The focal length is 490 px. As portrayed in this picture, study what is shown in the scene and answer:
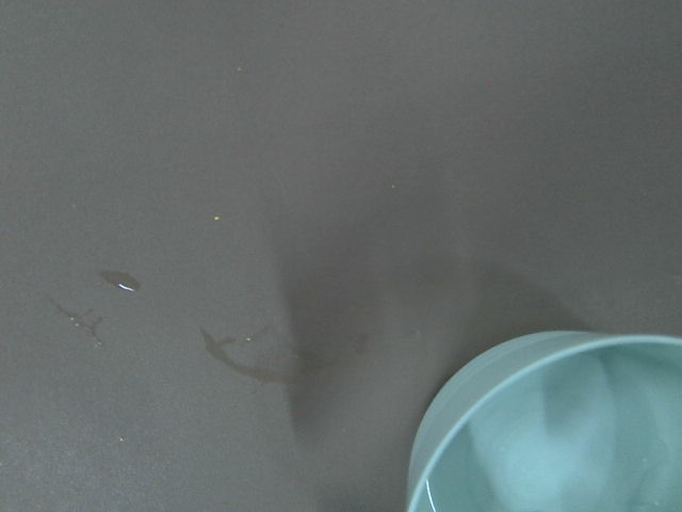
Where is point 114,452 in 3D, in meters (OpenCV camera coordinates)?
(-0.079, 0.068, 0.172)

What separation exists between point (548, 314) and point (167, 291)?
0.13 meters

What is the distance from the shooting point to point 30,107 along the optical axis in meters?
0.15

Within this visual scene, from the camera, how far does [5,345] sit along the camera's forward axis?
0.17m

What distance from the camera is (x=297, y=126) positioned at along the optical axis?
16.1 centimetres

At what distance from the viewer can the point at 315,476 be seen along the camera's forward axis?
7.00 inches

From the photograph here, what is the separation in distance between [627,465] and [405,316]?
0.10 meters

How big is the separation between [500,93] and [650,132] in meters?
0.05

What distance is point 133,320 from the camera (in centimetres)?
16.6

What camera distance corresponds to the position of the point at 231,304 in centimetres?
16.7

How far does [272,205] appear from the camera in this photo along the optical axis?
164mm

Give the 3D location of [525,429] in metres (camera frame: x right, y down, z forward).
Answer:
(0.064, 0.060, 0.172)

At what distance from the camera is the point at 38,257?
161mm

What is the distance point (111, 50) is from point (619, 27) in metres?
0.16

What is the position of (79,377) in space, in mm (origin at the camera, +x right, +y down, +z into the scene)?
(-89, 40, 168)

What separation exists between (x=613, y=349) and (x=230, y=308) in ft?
0.43

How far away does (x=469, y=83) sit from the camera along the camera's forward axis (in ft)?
0.53

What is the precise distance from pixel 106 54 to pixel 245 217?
0.07 metres
